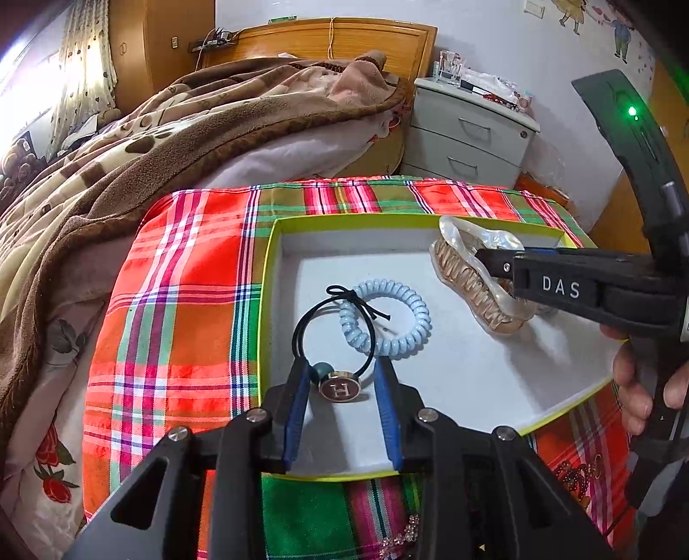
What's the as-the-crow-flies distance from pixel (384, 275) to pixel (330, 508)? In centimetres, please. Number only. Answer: 14.7
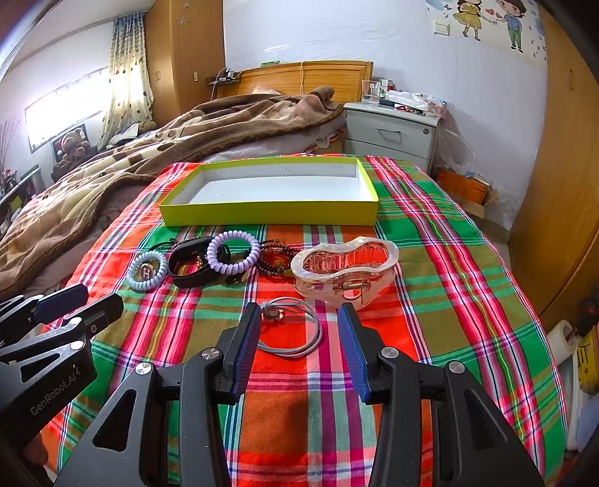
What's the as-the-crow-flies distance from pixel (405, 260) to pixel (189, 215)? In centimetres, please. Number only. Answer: 25.8
